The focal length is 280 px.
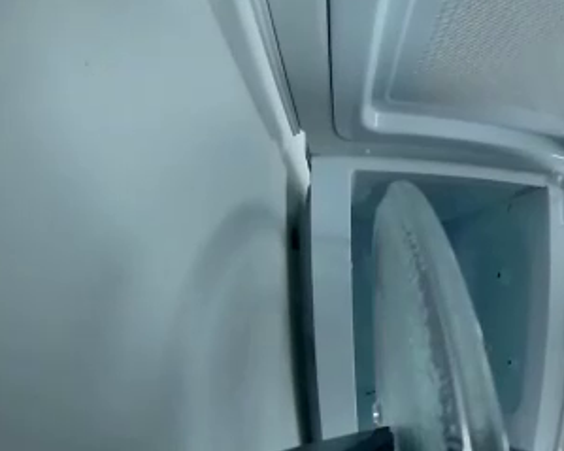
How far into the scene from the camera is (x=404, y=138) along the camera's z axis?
6.64 inches

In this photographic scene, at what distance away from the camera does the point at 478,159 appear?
0.578ft

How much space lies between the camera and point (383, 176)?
0.717 ft

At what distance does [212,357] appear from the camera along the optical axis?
101 mm

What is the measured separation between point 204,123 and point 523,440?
1.139 feet

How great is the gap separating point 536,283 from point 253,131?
0.26 meters

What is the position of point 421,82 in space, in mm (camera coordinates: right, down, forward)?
(64, -77, 131)

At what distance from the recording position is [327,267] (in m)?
0.20

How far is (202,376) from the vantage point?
9.3 centimetres

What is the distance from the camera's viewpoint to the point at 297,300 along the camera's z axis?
0.788ft

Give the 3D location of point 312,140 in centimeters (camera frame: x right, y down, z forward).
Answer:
(1.7, -5.5, 18.8)

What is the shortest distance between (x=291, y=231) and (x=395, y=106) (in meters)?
0.13

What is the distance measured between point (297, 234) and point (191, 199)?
167mm

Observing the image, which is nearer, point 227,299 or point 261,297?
point 227,299

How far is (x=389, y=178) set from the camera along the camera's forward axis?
220 millimetres

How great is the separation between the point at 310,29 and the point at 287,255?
0.515 ft

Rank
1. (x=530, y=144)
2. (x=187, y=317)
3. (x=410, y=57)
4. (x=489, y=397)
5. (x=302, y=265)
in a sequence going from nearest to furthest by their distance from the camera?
(x=489, y=397) → (x=187, y=317) → (x=410, y=57) → (x=530, y=144) → (x=302, y=265)

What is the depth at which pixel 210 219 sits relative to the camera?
0.11 metres

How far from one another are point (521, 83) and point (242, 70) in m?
0.14

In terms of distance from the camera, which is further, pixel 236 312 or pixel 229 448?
pixel 236 312

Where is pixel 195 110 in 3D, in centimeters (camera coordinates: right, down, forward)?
(-3.0, -3.8, 9.9)

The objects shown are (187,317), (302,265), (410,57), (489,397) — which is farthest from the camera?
(302,265)

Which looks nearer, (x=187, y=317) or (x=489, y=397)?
(x=489, y=397)
